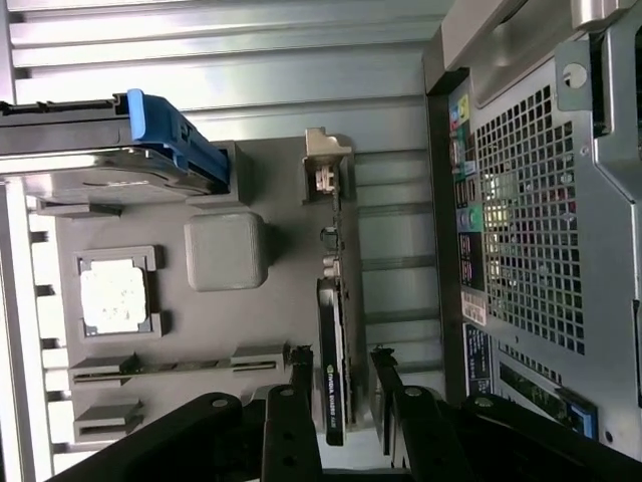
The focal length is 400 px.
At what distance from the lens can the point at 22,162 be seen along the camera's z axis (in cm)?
13.5

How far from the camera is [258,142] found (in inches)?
11.17

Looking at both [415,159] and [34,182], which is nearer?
[34,182]

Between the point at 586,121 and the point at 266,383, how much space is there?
0.245m

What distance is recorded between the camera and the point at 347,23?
0.287 meters

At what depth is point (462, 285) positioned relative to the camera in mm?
276

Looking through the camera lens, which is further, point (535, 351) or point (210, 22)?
point (210, 22)

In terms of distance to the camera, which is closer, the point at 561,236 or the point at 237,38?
the point at 561,236

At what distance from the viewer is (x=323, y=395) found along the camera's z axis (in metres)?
0.219

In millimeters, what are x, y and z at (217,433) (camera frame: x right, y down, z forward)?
(-24, 44, 93)

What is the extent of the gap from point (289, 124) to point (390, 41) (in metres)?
0.096

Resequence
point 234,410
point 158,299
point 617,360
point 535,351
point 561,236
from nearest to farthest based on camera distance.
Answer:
1. point 234,410
2. point 617,360
3. point 561,236
4. point 535,351
5. point 158,299

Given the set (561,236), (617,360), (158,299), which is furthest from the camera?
(158,299)

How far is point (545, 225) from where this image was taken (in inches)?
6.92

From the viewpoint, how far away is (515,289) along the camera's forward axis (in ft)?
0.679

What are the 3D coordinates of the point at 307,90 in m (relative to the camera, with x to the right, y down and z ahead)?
(-0.009, -0.114, 0.289)

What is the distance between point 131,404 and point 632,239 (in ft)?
1.009

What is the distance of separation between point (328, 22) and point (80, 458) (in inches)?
14.75

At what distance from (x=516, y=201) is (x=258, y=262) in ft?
0.446

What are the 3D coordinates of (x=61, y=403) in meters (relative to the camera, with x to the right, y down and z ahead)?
(-0.195, 0.119, 0.295)

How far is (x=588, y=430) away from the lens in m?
0.151

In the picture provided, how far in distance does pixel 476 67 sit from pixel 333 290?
156 mm

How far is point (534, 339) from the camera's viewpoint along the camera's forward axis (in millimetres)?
190
